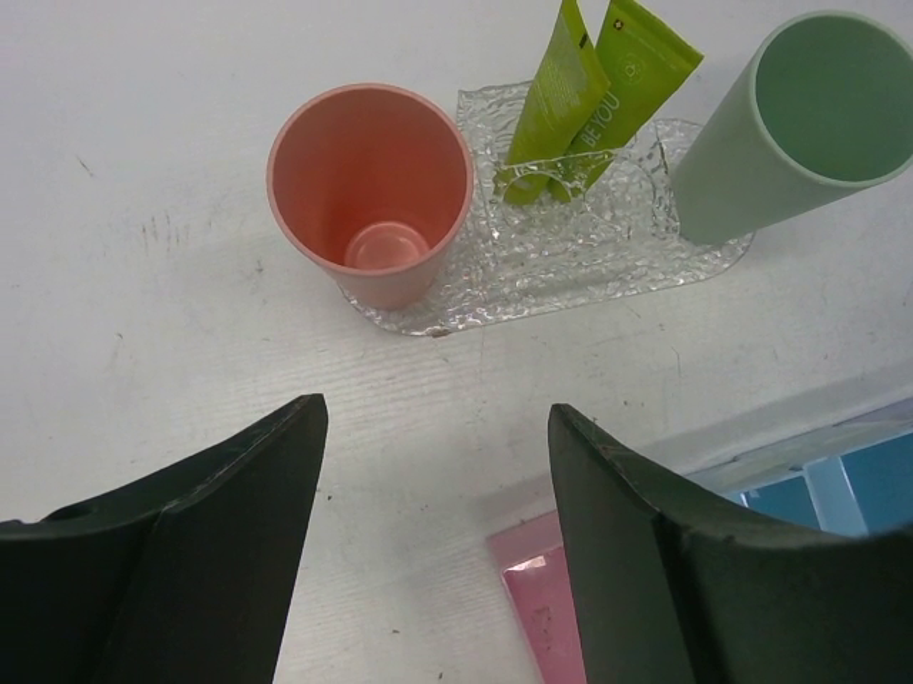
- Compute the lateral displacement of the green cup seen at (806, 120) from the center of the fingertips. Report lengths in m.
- Right 0.203 m.
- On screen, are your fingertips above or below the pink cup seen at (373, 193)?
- Below.
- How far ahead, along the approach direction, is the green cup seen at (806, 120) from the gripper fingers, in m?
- 0.222 m.
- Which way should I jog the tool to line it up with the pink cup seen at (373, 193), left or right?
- Left.
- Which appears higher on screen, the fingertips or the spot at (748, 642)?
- The fingertips.
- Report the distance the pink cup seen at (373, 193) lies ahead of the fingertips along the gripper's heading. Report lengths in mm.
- 198 mm.
